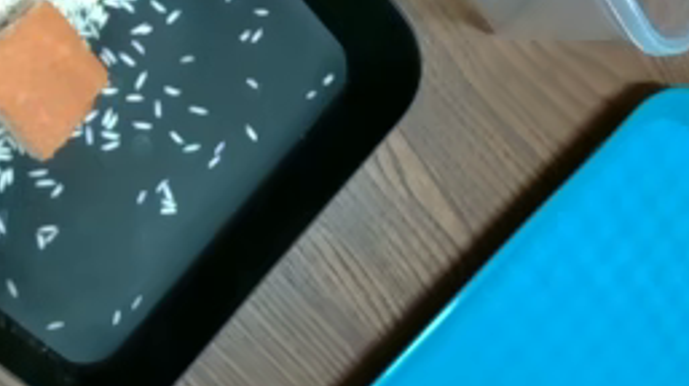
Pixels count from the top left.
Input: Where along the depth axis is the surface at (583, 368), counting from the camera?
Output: 0.44 meters.
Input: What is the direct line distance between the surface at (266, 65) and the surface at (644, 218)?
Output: 0.21 meters.
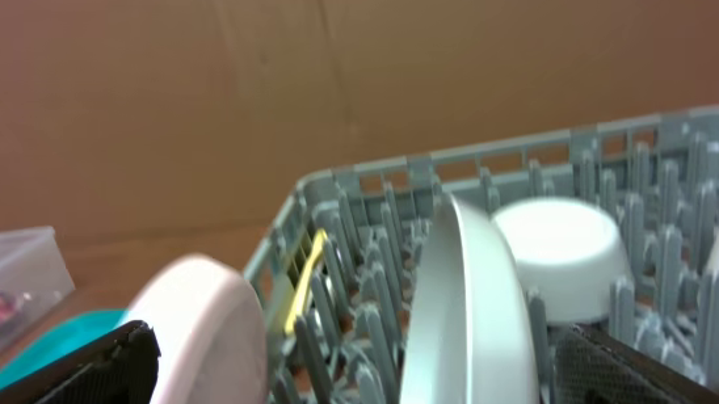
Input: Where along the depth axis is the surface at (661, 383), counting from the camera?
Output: 0.07 meters.
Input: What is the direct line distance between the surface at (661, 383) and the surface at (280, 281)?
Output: 0.36 meters.
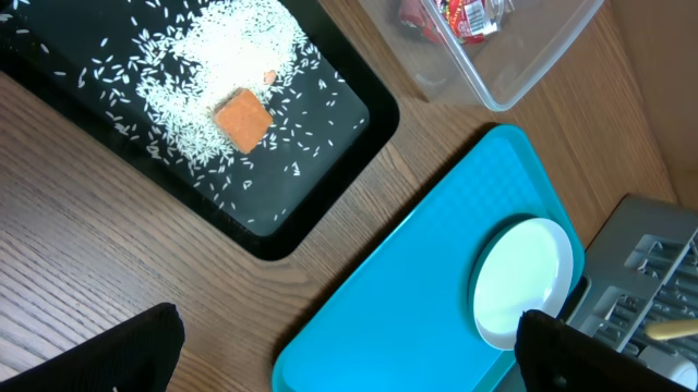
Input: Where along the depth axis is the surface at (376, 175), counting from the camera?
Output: 0.37 meters.
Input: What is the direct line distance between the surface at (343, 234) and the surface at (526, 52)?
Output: 0.25 meters.
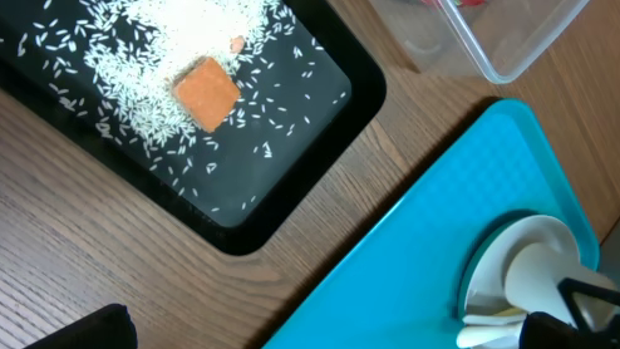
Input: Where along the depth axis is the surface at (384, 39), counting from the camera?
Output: 0.36 meters.
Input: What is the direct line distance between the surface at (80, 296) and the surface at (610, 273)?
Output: 0.59 meters.
